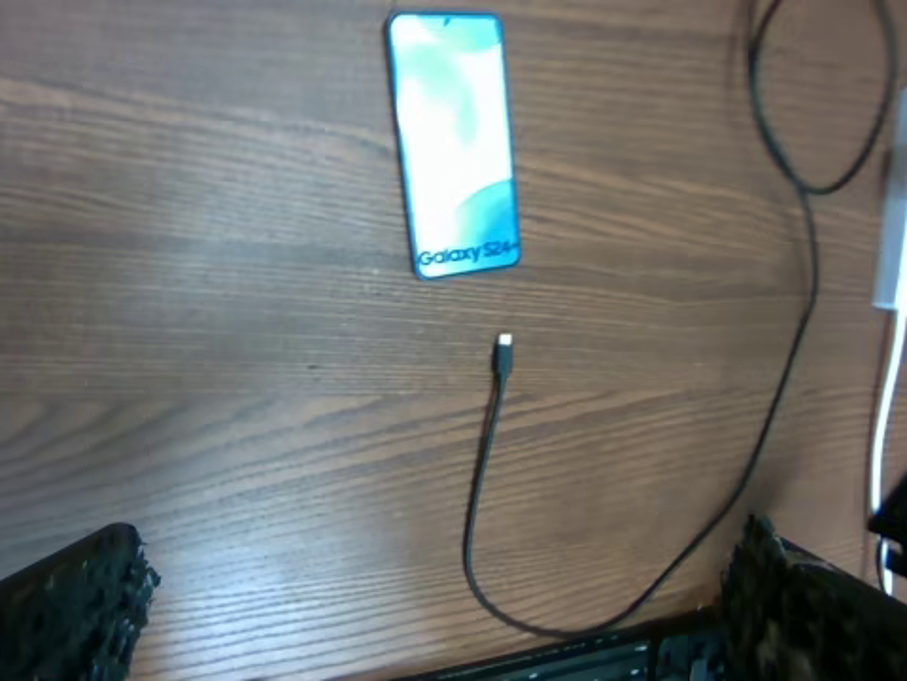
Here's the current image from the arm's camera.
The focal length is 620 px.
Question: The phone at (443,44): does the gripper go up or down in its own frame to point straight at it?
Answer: up

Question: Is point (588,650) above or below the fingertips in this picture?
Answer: below

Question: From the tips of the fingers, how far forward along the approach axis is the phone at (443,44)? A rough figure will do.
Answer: 13 in

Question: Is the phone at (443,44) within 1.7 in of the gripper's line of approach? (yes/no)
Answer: no

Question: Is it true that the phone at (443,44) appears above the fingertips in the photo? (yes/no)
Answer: yes

